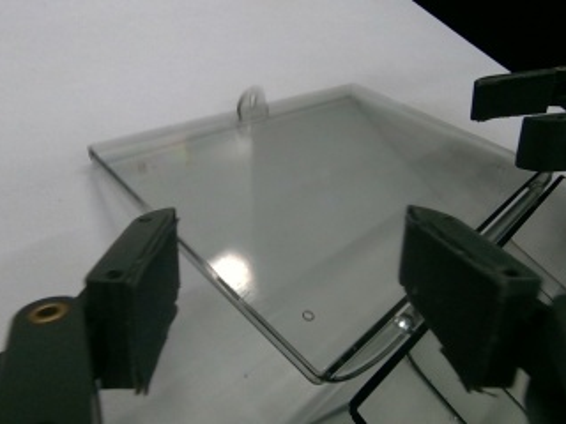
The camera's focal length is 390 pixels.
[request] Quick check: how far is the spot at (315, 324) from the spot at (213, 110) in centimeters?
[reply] 12.2
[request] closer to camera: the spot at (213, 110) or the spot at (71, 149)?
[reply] spot at (71, 149)
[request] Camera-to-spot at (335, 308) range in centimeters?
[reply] 15.3
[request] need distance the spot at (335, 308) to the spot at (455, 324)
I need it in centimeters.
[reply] 7.7
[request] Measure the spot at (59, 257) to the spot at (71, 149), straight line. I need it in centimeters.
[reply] 5.2
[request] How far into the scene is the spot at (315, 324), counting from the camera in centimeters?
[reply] 14.4
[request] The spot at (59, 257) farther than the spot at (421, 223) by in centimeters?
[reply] 3.1
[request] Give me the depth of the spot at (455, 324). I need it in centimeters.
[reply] 7.9
